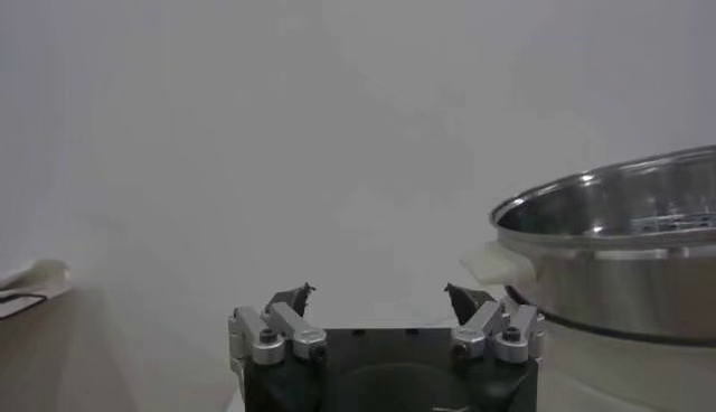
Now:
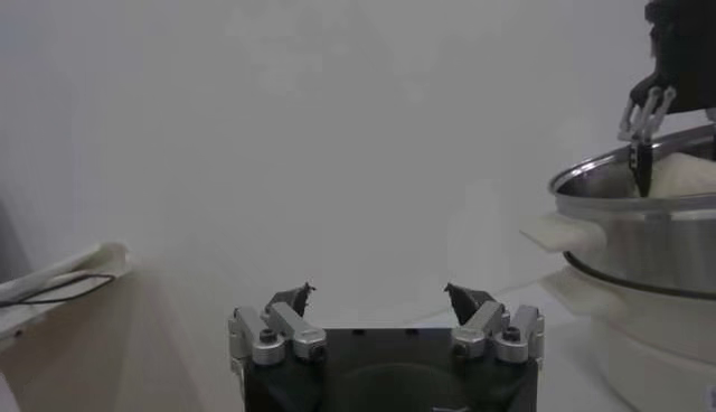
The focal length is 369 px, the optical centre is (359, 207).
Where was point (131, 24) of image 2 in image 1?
[76, 30]
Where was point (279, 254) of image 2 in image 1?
[230, 273]
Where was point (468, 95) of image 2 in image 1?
[424, 117]
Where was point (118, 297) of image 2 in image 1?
[55, 316]
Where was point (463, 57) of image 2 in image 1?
[420, 79]
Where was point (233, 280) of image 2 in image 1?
[181, 299]
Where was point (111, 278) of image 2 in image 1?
[43, 298]
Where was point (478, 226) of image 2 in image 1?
[434, 248]
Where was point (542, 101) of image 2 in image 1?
[497, 125]
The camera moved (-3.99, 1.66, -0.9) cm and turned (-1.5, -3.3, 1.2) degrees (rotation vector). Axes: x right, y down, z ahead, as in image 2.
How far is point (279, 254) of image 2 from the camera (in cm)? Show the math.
Same point in image 1: (230, 273)
Lens distortion: small
With the camera's turn undone = (230, 273) rotated by (1.5, 3.3, -1.2) degrees = (255, 264)
Shift in x = 255 - 279 = -24 px
Pixels from centre = 255 - 359 = -104 px
Depth = (focal length × move right - pixels from centre × move ahead) / shift = (369 × (-3.99) - (-104) × (-0.9)) / (-24) = (-1472.31 - 93.6) / (-24) = -1565.91 / (-24) = 65.2 cm
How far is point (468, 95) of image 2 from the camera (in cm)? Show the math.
Same point in image 1: (424, 117)
Lens distortion: small
With the camera's turn undone = (424, 117) rotated by (1.5, 3.3, -1.2) degrees = (445, 104)
Shift in x = 445 - 468 = -23 px
Pixels from centre = 445 - 359 = 86 px
Depth = (focal length × move right - pixels from centre × move ahead) / shift = (369 × (-3.99) - 86 × (-0.9)) / (-23) = (-1472.31 - (-77.4)) / (-23) = -1394.91 / (-23) = 60.6 cm
